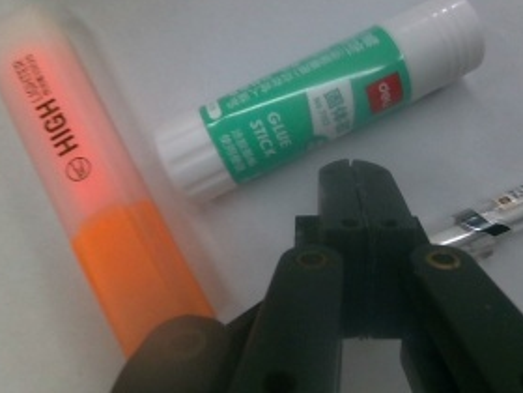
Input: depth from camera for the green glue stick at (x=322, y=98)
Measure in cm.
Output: It's about 10.8cm away.
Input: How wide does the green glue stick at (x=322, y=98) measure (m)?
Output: Close to 0.023m.
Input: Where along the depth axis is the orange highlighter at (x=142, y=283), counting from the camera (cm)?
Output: That's 10.7cm.
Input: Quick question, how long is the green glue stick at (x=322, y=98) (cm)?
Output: My estimate is 9.4cm.
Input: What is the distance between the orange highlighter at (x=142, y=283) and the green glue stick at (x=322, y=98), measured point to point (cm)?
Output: My estimate is 6.8cm.
